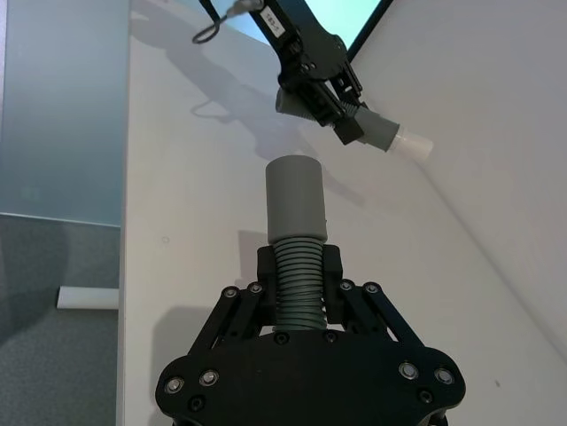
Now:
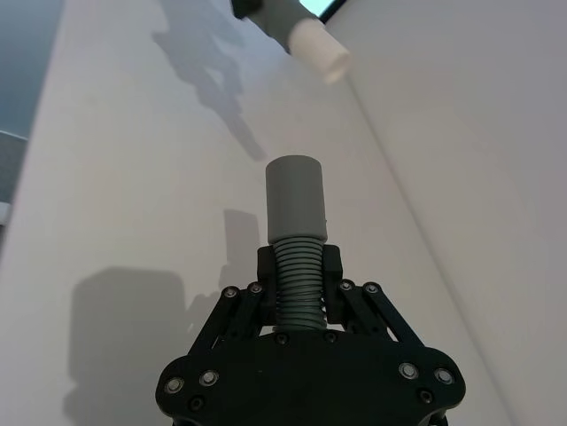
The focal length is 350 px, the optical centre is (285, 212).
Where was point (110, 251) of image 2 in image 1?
hidden
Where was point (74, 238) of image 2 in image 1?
hidden
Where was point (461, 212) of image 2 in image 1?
[531, 243]
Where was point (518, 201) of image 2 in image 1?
out of view
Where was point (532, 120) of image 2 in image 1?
out of view
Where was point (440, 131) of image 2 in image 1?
[489, 160]
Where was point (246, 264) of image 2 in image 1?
hidden
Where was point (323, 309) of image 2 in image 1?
on the gripper
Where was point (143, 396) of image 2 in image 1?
out of view
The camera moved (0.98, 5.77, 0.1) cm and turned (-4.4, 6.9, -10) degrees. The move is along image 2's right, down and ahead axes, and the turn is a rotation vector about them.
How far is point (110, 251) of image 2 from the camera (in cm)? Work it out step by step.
Same point in image 1: hidden, so can't triangulate
Estimated depth ≈ 18.4 cm
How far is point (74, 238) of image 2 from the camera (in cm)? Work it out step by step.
Same point in image 1: hidden, so can't triangulate
Estimated depth ≈ 17.6 cm
